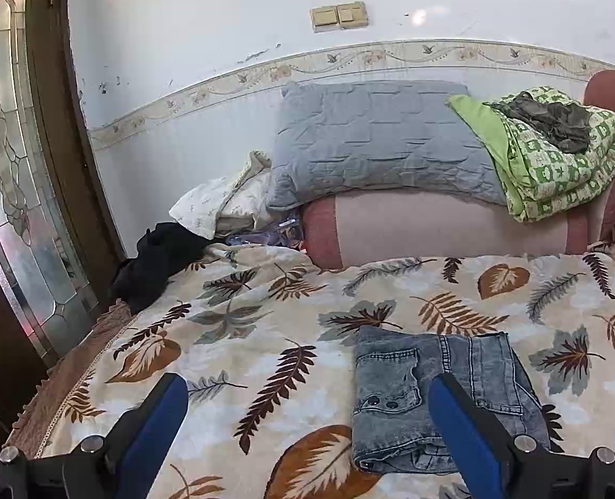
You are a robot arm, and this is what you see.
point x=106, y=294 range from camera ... 116.5 centimeters
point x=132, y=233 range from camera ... 132.9 centimeters
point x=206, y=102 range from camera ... 103.6 centimeters
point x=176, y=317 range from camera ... 68.8 centimeters
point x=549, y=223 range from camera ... 66.2 centimeters
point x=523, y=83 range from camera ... 78.2 centimeters
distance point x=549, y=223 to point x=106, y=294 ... 156.3 centimeters
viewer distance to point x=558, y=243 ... 66.5 centimeters
